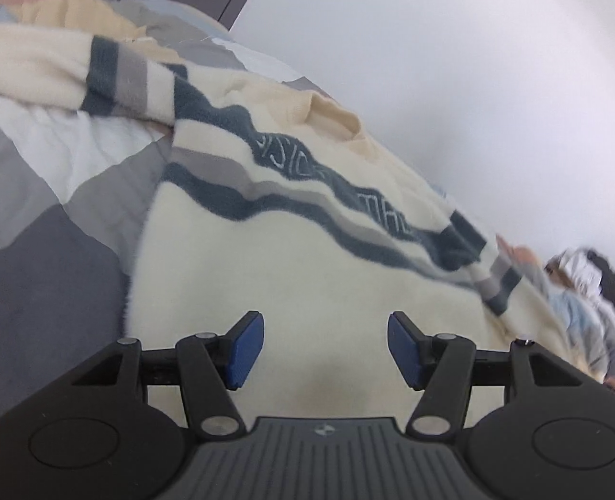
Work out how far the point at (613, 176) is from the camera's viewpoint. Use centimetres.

Around 102.0 cm.

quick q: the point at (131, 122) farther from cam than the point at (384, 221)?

No.

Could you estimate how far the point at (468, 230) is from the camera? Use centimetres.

Around 62.1 cm.

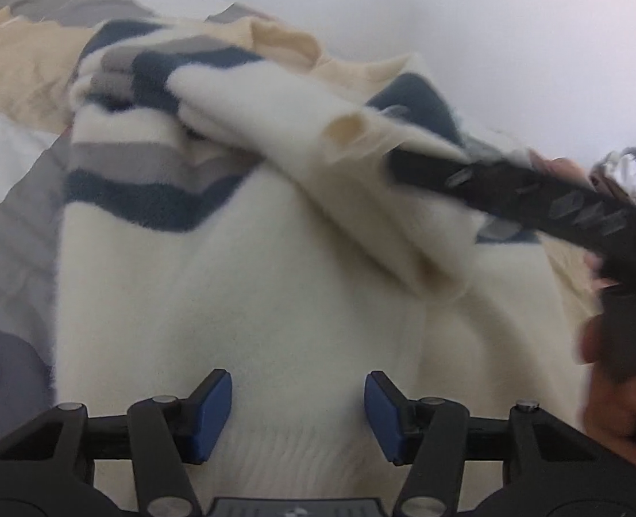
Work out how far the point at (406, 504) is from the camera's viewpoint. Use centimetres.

Around 6.1 cm.

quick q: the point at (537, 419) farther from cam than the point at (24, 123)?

No.

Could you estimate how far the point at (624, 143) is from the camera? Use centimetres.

Around 111.4 cm.

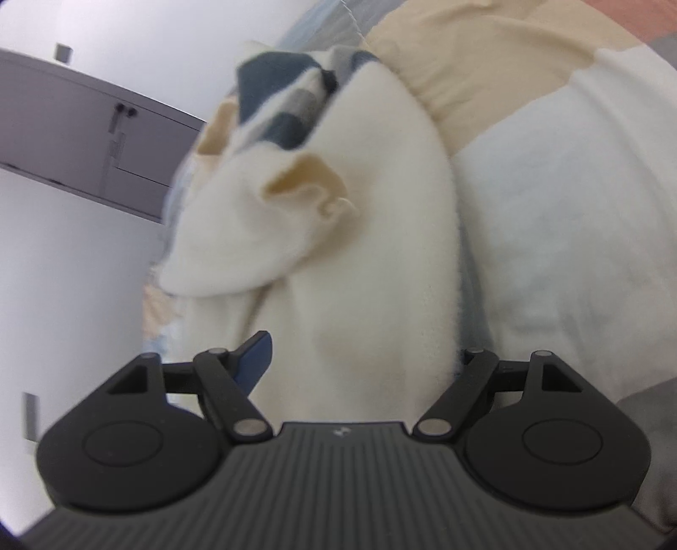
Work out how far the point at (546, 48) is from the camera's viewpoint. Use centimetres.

Around 13.5 cm.

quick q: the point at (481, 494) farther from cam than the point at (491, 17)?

No.

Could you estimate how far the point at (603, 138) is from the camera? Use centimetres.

Around 10.6 cm.

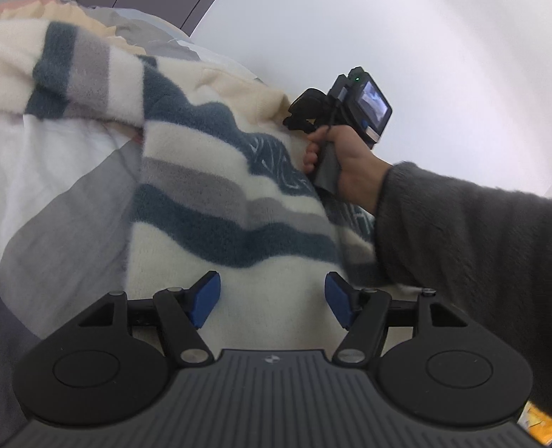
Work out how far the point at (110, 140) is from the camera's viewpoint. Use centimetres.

Around 17.6 cm.

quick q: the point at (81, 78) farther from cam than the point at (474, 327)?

Yes.

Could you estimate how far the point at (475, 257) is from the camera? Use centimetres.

Around 17.4 cm.

